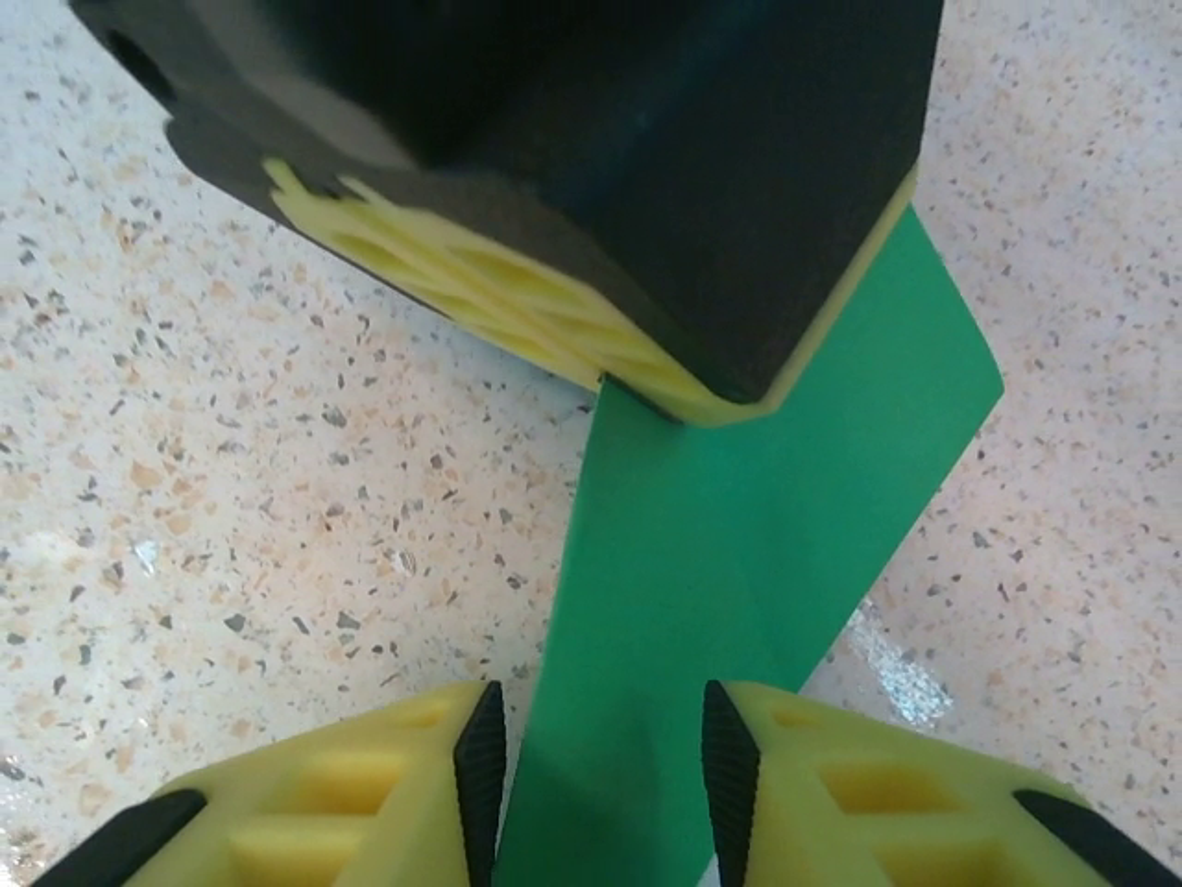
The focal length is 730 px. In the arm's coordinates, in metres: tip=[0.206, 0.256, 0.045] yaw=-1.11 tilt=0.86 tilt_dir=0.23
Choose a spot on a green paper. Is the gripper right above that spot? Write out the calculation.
Green paper: at (728, 546)
Where the gripper would land: (581, 721)
Offset right in the image ≈ 0.026 m
Offset up in the image ≈ 0.027 m
Image right, in the arm's axes = (cos(yaw), sin(yaw)) = (cos(-1.11), sin(-1.11)) = (0.445, -0.896)
Image up, in the arm's axes = (-sin(yaw), cos(yaw)) = (0.896, 0.445)
Move = offset right × image right + offset up × image up = 0.026 × (0.445, -0.896) + 0.027 × (0.896, 0.445) = (0.036, -0.011) m
Target = tip + move = (0.206, 0.256) + (0.036, -0.011) = (0.242, 0.245) m
Length of the move = √(0.036² + (-0.011)²) = 0.038 m
Lined up (within 0.02 m)? 0.038 ≥ 0.02, so no
